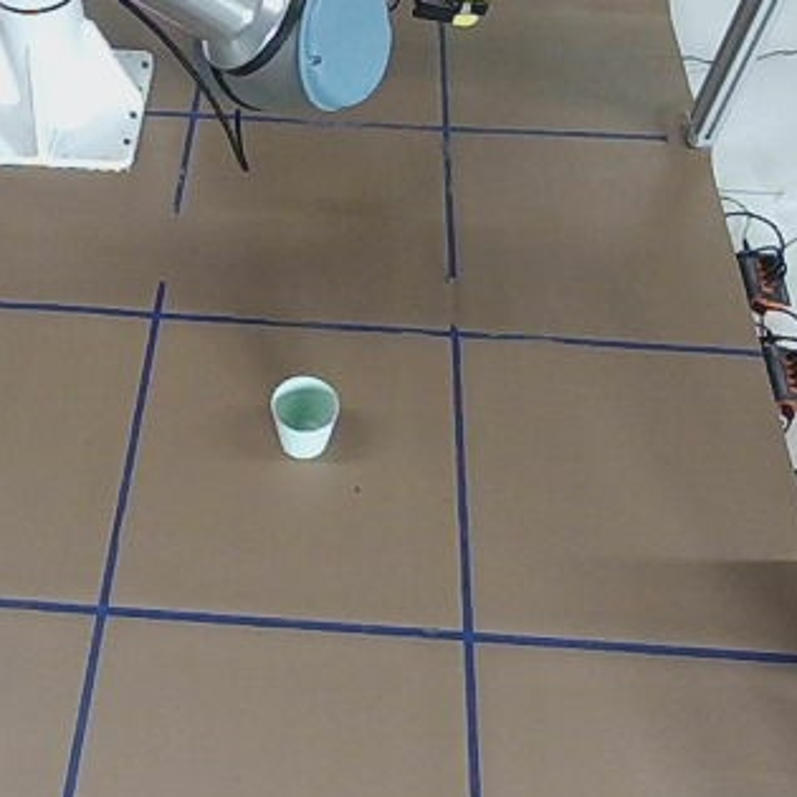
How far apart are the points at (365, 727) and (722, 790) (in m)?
0.352
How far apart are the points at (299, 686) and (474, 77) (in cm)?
102.5
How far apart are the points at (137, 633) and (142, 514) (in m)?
0.140
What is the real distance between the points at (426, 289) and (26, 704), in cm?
71.8
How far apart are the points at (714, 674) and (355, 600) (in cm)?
38.2
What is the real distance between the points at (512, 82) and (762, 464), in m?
0.727
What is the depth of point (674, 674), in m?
0.984
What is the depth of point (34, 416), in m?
1.162
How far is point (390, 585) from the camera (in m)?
1.037
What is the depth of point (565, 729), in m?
0.953
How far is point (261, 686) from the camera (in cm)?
97.7
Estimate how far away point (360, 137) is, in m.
1.455
